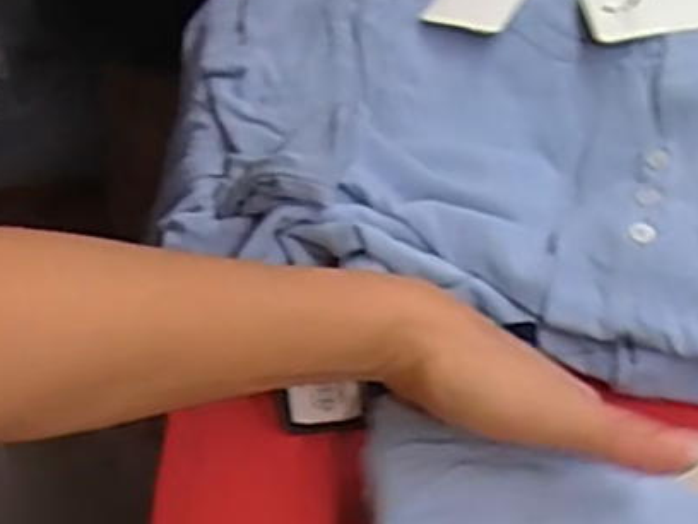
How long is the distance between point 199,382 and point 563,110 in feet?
0.960

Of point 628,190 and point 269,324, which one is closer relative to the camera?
point 269,324

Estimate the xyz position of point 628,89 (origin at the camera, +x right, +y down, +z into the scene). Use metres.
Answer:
(0.149, -0.093, 0.541)

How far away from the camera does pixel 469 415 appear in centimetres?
38.5

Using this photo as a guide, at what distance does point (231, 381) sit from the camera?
378 mm

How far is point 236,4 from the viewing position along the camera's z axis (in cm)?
65.2

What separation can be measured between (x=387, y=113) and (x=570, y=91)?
105 mm

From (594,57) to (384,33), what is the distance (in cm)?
12.0

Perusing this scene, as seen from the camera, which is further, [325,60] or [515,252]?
[325,60]

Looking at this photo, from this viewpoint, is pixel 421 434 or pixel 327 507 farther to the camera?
pixel 327 507

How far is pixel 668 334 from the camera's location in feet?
1.522

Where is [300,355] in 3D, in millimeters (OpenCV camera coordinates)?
(-19, 35, 379)

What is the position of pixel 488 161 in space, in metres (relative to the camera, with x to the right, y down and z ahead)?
(0.075, -0.055, 0.545)

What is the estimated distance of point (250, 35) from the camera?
62.7 centimetres

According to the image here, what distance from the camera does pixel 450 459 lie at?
15.92 inches

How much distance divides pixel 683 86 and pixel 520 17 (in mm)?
98

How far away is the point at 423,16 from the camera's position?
577 millimetres

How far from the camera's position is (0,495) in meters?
1.151

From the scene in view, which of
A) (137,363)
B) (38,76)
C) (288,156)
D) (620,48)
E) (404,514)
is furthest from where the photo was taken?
(38,76)

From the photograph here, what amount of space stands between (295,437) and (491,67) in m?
0.244

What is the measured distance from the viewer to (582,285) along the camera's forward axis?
48.0 centimetres

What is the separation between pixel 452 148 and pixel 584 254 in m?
0.098

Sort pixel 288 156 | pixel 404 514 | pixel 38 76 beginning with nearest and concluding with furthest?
pixel 404 514, pixel 288 156, pixel 38 76
